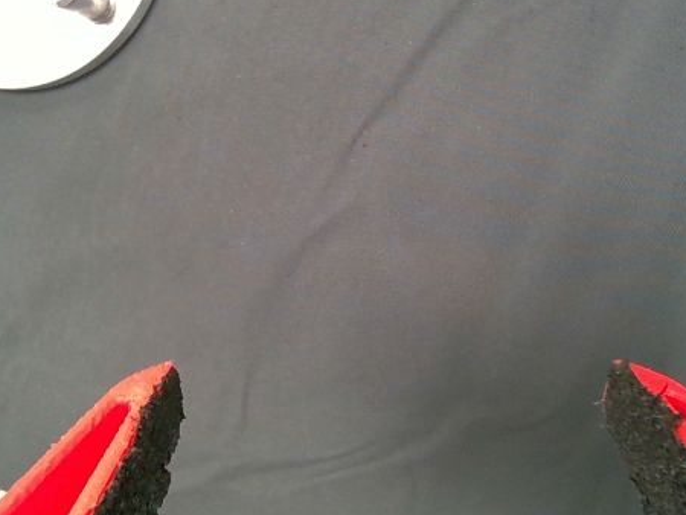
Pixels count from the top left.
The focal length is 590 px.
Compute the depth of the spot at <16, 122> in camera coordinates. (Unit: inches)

Approx. 9.4 in.

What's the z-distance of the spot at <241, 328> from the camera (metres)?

Approx. 0.241 m.

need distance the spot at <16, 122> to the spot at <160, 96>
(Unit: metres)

Approx. 0.064 m.

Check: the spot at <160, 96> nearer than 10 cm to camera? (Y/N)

N.

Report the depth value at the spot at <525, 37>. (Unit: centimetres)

Approx. 20.9 cm.

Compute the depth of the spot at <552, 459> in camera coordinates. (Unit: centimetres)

Approx. 23.2 cm.

